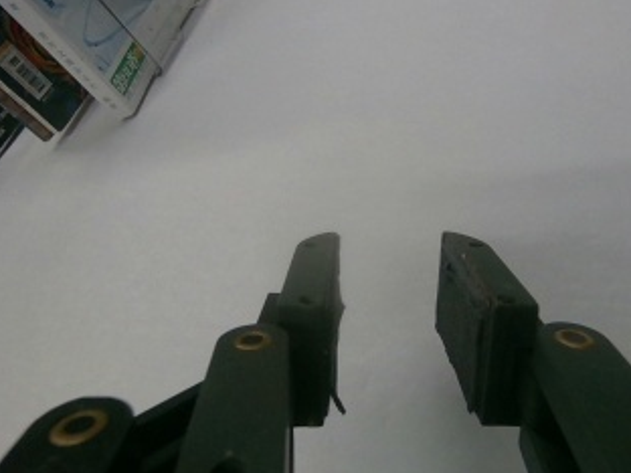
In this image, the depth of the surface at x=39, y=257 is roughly 0.283 m.
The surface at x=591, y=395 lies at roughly 0.055 m from the camera.
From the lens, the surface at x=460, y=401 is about 0.119 m away.
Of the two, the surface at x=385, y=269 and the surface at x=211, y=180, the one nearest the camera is the surface at x=385, y=269.
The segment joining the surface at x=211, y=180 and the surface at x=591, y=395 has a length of 0.211 m.
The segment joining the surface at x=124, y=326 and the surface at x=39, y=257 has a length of 0.116 m.
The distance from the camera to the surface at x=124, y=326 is 0.207 m.
